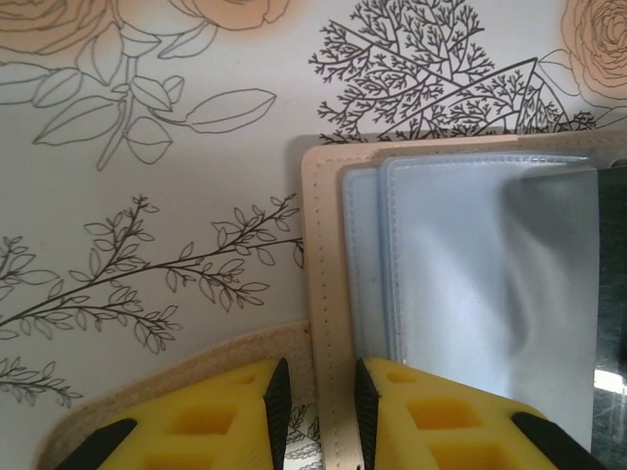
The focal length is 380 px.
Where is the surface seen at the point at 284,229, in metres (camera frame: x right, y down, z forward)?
(-0.008, -0.001, 0.091)

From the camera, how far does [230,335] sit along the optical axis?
0.09 metres

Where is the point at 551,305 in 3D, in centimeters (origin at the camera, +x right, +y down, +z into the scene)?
(6.5, 1.9, 10.6)

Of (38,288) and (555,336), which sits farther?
(555,336)

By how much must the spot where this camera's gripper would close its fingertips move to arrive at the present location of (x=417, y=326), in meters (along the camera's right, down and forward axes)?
(0.024, -0.011, 0.004)

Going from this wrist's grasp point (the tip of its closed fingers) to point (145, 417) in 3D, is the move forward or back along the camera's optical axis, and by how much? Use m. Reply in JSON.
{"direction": "back", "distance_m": 0.030}

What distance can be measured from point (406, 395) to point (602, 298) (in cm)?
7.6

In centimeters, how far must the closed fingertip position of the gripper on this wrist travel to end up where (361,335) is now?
1.3

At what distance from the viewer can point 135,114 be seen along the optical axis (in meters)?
0.08

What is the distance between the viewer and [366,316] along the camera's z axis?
0.10 meters

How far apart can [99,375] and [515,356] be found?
0.350 feet

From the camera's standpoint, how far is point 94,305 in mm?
83

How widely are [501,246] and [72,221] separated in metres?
0.10

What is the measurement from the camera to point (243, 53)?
8.4 cm

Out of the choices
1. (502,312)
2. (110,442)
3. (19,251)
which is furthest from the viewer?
(502,312)

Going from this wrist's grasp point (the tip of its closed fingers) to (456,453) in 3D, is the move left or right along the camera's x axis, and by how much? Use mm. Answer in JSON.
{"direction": "right", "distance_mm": 19}

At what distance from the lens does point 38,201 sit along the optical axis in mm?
78

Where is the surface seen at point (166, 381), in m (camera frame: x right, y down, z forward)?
(-0.035, 0.034, 0.088)

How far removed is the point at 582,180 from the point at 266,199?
8.5cm

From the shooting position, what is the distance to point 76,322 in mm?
83

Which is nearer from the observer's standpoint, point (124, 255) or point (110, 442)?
point (110, 442)

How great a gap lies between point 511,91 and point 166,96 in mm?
87

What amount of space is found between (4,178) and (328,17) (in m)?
0.08

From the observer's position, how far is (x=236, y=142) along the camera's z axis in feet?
0.28

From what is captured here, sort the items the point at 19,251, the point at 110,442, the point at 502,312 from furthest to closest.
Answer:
the point at 502,312 > the point at 19,251 > the point at 110,442

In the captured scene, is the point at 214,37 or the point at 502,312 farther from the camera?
the point at 502,312

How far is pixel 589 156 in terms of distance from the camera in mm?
106
